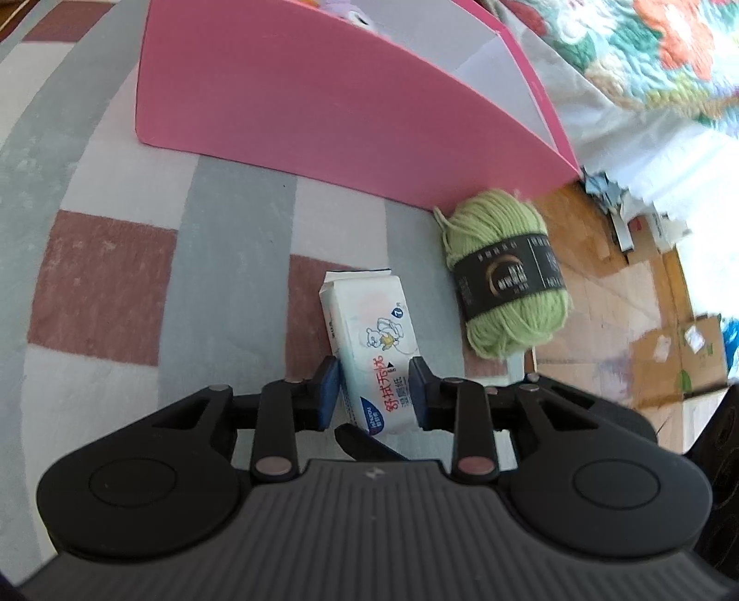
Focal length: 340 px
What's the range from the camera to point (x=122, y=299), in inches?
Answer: Approximately 5.2 inches.
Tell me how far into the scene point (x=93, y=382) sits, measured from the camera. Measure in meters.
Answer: Approximately 0.113 meters.
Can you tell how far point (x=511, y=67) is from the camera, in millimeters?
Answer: Approximately 271 millimeters.
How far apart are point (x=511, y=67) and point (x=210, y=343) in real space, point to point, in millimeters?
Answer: Approximately 346 millimeters.
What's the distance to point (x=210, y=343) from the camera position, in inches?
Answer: Approximately 6.0 inches.
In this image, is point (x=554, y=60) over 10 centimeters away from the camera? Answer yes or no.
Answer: Yes.
